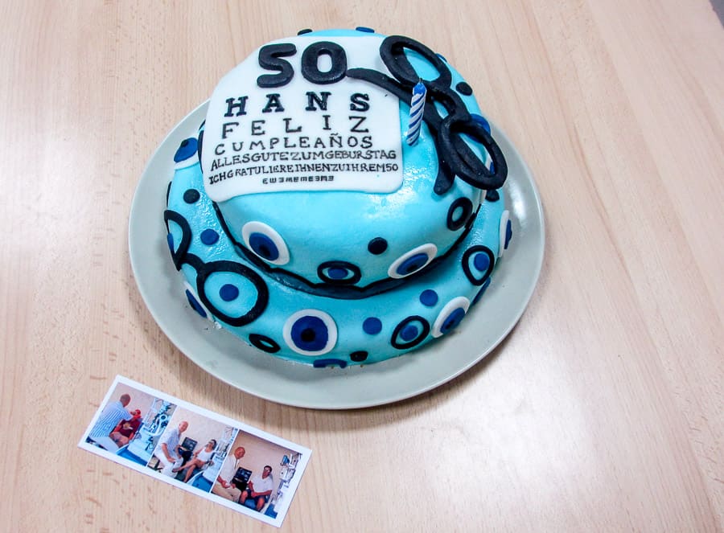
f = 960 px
The direct distance between the lower cake tier seen at (318, 313) and the birthday cake seen at (339, 199) works out to 3.7 inches.
Relative to the camera, the printed photograph seen at (197, 450) sits at a depth of 29.3 inches.
From the viewpoint of this photo, the lower cake tier seen at (318, 313) is 26.8 inches away.
The blue striped candle appears at a camera distance of 24.3 inches.
The depth at the birthday cake seen at (339, 199) is 24.8 inches.
